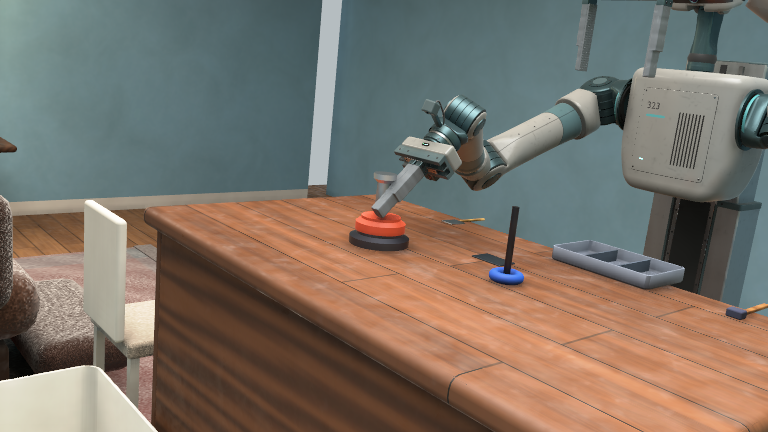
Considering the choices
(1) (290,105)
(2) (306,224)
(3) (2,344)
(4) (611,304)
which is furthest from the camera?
(1) (290,105)

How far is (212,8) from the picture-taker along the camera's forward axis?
200.54 inches

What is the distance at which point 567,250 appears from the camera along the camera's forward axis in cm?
136.2

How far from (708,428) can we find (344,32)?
18.128 feet

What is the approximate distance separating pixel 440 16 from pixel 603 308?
4263mm

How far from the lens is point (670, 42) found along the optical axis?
379.6 centimetres

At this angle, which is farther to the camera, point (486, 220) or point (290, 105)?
point (290, 105)

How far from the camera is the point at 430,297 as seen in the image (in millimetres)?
1091

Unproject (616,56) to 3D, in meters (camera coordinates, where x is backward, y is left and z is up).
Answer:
(-4.044, -1.315, 0.902)

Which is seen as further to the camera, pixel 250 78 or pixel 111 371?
pixel 250 78

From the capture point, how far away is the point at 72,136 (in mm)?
4682

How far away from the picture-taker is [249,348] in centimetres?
123.8

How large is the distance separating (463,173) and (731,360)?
780 millimetres

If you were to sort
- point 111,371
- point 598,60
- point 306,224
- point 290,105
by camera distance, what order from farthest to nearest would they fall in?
point 290,105, point 598,60, point 111,371, point 306,224

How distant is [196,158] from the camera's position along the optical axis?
5.28m

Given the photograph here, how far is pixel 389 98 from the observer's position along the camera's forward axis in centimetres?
556.7

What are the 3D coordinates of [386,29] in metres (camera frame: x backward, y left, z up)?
(-5.544, -0.019, 1.446)

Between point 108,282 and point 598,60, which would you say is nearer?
point 108,282

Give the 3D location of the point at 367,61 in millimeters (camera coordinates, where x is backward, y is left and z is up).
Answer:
(-5745, 133, 1241)

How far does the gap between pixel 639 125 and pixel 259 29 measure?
13.441 feet

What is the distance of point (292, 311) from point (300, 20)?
477.8 cm

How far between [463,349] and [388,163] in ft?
15.61

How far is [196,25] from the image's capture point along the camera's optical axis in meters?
5.05
